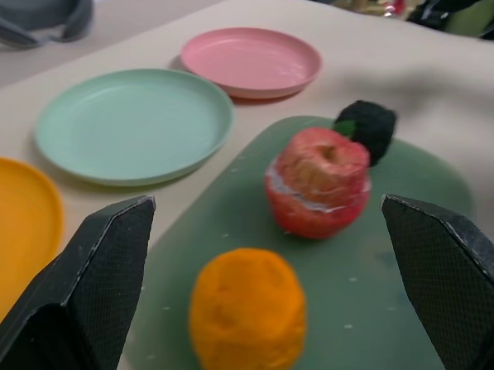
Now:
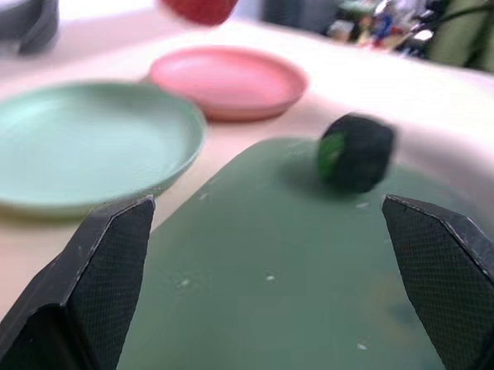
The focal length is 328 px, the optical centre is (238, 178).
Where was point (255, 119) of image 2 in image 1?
[275, 99]
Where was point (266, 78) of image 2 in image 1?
[286, 57]
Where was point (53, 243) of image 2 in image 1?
hidden
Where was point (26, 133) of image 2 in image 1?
[84, 116]
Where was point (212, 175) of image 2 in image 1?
[239, 152]
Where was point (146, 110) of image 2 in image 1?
[181, 93]
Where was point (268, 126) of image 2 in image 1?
[287, 105]
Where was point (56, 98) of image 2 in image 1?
[104, 84]
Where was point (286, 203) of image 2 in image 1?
hidden
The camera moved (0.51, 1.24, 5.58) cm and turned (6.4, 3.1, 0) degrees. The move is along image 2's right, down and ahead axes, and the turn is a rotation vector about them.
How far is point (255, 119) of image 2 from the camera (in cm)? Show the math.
Same point in image 1: (275, 99)
Lens distortion: small
Corrected for the turn = (275, 99) rotated by (-6.4, -3.1, 0) degrees = (257, 137)
Disparity in y = 137 − 119 = 18 px
Pixels from centre = 137 − 178 = -41 px
Depth = (focal length × move down − pixels from centre × move ahead) ÷ disparity = (328 × 1.24 − (-41) × 5.58) ÷ 18 = (406.72 − (-228.78)) ÷ 18 = 635.5 ÷ 18 = 35.3 cm
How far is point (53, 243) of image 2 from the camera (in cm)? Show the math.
Same point in image 1: hidden, so can't triangulate
Depth ≈ 20.2 cm
